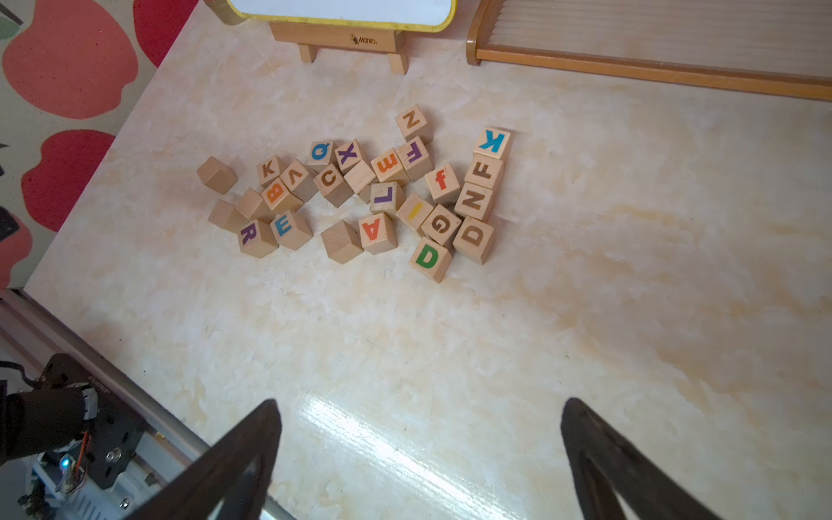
nearest fingertip candidate the light-wood letter block located at column 342, row 242 vs the low wooden stand located at column 353, row 38:
light-wood letter block
measured fingertip distance to the whiteboard located at column 397, row 18 (centimetres):
36.4
